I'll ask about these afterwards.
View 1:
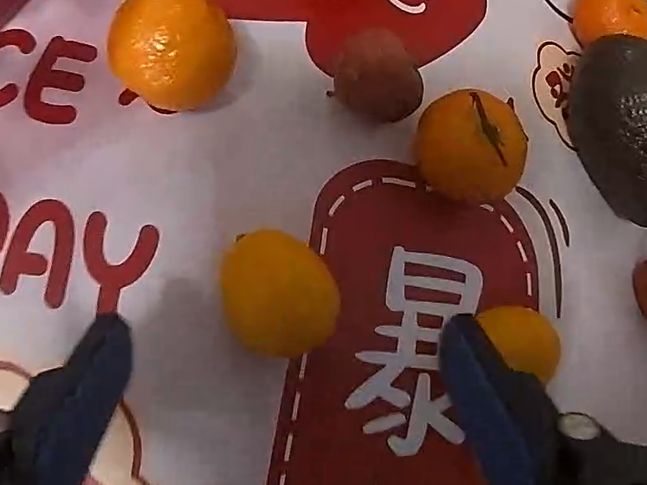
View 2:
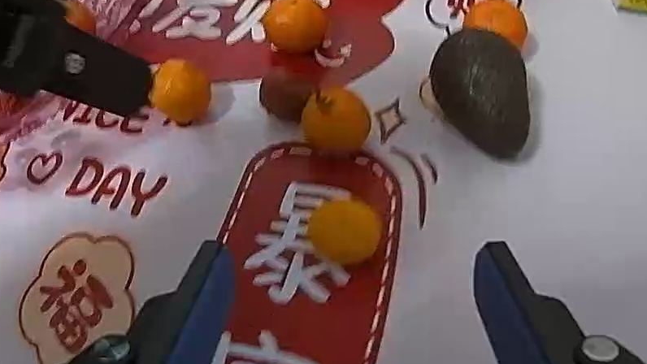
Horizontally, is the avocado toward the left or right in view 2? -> Right.
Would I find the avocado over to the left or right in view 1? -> Right.
